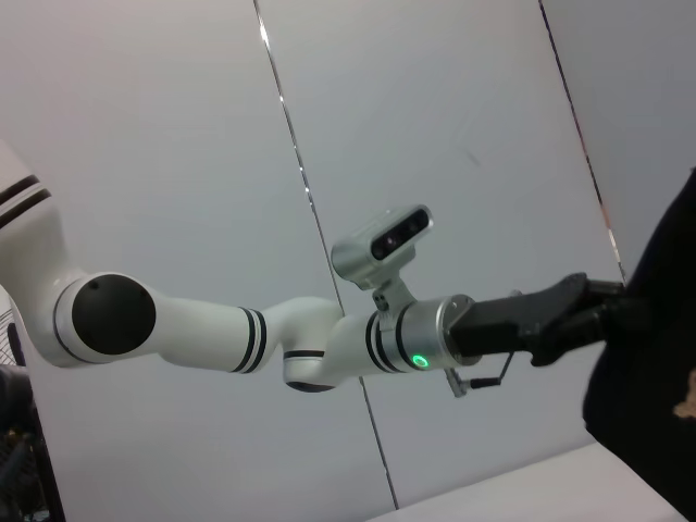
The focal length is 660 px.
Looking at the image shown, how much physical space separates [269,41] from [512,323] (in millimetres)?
615

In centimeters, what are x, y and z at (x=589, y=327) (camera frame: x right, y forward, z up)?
(15.1, 42.6, -4.2)

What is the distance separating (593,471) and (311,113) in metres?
0.592

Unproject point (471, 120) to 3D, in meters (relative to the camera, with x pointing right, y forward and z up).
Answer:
(0.167, 0.950, 0.205)

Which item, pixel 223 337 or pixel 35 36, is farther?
pixel 35 36

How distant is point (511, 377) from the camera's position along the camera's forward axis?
3.033 feet

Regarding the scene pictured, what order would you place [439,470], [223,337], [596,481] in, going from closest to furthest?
1. [223,337]
2. [596,481]
3. [439,470]

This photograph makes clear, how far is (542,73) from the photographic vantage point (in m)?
0.974

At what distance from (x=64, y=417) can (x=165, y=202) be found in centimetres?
29.1

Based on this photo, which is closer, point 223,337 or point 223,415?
point 223,337

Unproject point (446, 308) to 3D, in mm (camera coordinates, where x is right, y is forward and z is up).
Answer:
(70, 505, -35)

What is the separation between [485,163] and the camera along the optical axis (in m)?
0.947

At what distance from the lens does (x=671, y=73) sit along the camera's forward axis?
2.519ft

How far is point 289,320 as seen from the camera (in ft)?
1.955

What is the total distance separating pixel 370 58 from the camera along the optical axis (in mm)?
934

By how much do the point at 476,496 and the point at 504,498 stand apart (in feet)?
0.133

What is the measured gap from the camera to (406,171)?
3.039 feet

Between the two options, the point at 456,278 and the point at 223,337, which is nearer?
the point at 223,337

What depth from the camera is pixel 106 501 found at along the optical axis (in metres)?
0.806

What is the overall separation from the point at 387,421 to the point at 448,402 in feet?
0.291

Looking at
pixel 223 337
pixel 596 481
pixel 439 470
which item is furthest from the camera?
pixel 439 470

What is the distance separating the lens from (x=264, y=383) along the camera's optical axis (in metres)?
0.857

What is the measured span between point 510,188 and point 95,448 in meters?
0.650
